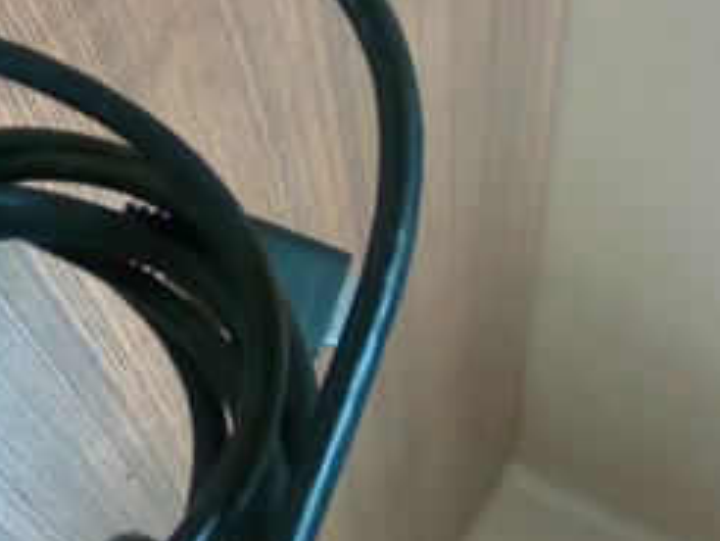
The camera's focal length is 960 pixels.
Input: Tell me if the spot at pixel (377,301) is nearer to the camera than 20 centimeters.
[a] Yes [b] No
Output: a
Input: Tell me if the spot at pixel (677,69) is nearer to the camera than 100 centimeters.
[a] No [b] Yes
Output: b
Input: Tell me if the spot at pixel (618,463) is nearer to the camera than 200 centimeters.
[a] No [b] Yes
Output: b
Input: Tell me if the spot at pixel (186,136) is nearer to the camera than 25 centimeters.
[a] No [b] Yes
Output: a
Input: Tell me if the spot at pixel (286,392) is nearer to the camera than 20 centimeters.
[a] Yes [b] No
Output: a
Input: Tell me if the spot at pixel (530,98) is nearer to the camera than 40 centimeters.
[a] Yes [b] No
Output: b
